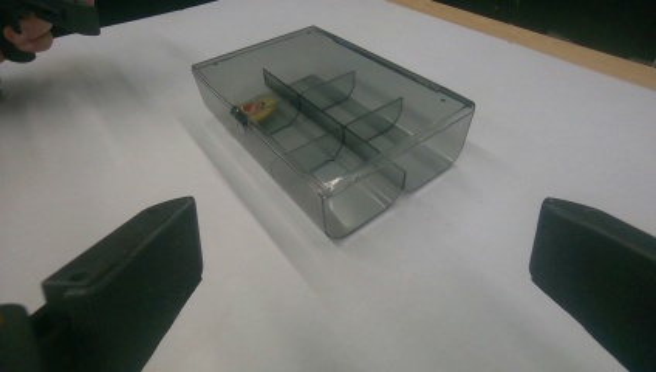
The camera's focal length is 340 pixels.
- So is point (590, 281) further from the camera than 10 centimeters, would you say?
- no
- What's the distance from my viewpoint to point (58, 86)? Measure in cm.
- 35.9 centimeters
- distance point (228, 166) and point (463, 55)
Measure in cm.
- 28.1 centimeters
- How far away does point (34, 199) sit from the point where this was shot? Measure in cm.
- 24.0 centimeters
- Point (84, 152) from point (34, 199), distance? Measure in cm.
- 5.3 centimeters
